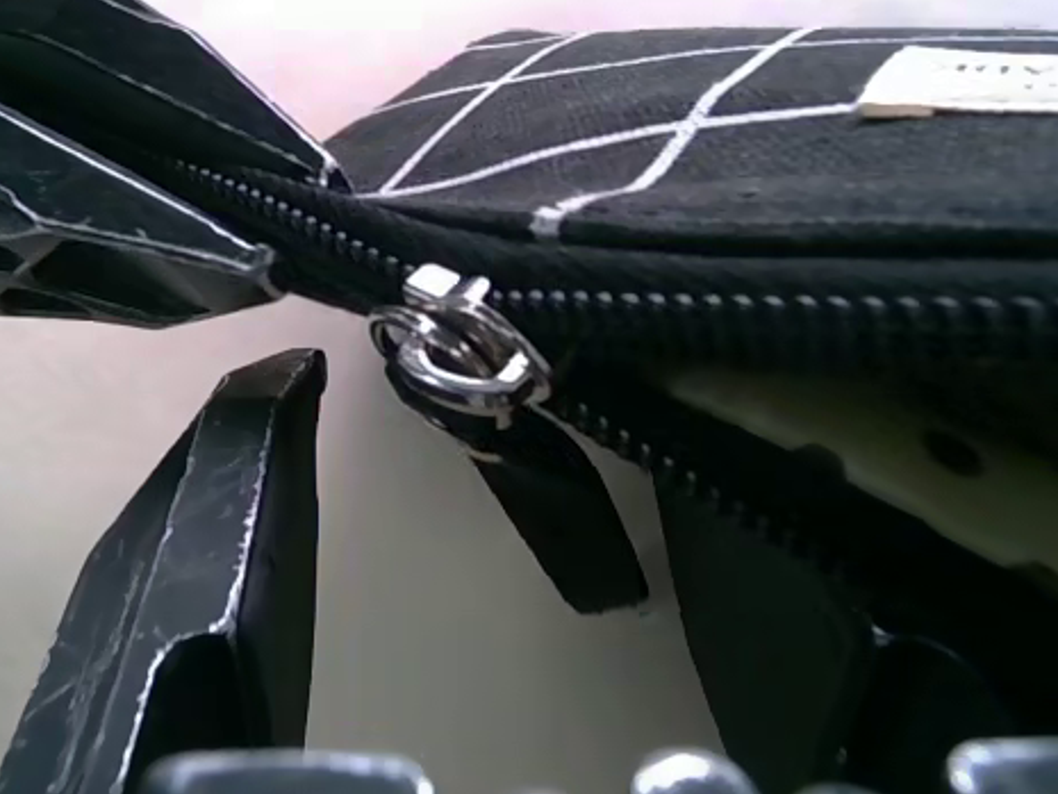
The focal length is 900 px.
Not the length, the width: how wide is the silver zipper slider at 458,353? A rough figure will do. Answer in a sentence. To fit around the silver zipper slider at 458,353, the fingers should spread 14 millimetres.
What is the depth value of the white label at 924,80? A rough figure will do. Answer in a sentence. In this image, the depth of the white label at 924,80 is roughly 77 millimetres.
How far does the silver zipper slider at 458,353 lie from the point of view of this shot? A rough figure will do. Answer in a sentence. From the lens, the silver zipper slider at 458,353 is about 72 millimetres away.
